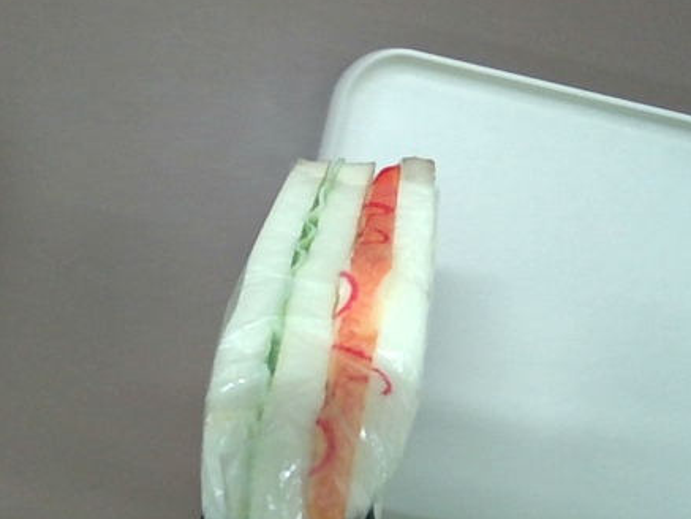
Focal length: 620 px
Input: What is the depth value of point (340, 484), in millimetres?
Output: 125 millimetres
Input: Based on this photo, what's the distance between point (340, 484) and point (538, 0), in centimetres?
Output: 30.3 centimetres
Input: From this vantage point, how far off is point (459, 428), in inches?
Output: 13.1 inches
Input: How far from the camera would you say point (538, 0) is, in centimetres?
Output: 34.0 centimetres
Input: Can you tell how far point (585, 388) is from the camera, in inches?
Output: 13.1 inches
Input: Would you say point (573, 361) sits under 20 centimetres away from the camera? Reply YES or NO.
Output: NO
